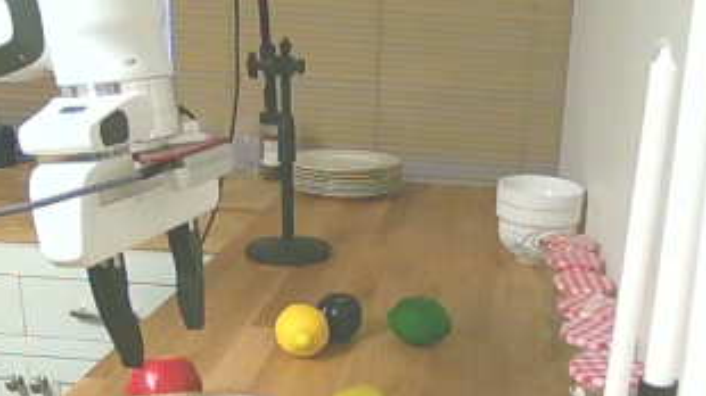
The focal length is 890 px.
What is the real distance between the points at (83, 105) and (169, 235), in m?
0.151
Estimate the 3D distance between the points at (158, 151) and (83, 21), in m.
0.108
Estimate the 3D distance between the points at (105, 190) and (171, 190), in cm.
8.0
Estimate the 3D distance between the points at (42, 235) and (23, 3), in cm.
17.0
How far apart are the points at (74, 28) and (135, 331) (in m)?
0.231
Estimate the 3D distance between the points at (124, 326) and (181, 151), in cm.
15.6
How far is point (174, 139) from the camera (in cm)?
73.6
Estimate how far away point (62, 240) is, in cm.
63.1
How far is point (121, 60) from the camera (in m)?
0.653
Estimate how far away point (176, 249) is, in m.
0.772
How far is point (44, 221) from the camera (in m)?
0.633
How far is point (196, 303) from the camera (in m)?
0.783
